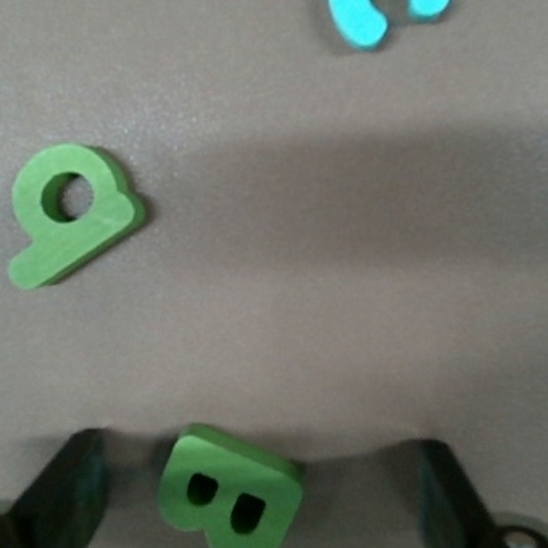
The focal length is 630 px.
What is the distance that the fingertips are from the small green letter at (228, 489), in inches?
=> I estimate 1.1 in.
